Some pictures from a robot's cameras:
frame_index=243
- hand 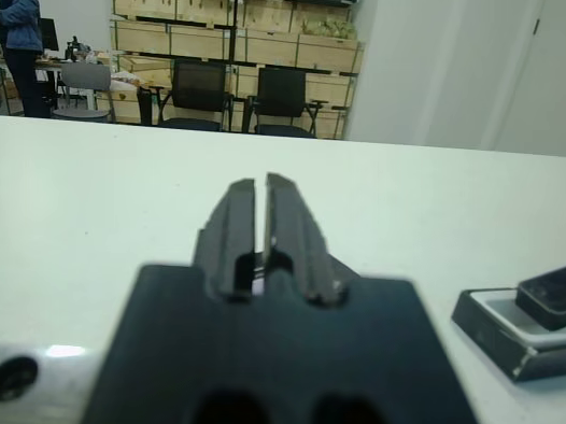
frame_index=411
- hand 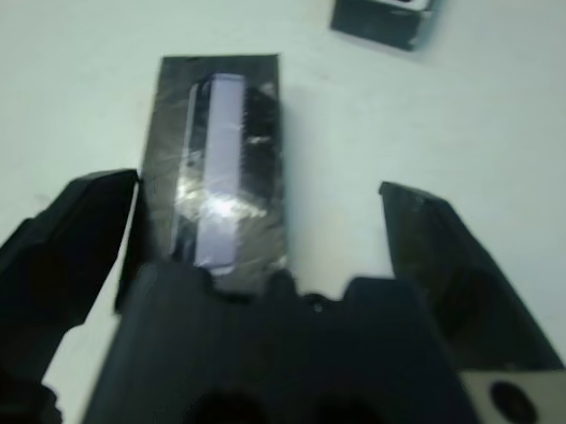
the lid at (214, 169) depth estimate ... 11.2 cm
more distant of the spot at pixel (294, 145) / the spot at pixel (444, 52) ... the spot at pixel (444, 52)
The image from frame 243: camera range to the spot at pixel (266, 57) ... 299.0 cm
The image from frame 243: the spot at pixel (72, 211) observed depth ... 26.6 cm
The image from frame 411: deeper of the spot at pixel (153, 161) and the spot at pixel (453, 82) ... the spot at pixel (453, 82)
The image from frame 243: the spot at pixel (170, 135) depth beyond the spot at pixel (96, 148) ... 13.8 cm
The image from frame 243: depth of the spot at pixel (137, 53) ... 288.1 cm
